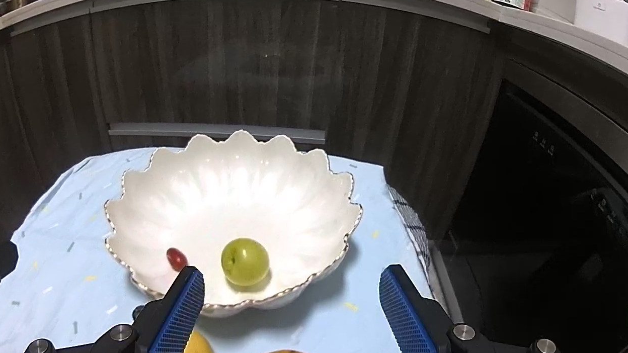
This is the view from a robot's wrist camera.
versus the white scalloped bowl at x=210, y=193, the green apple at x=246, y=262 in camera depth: closer
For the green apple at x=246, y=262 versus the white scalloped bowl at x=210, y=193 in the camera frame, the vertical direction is down.
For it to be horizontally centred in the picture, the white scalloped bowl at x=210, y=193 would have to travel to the right.
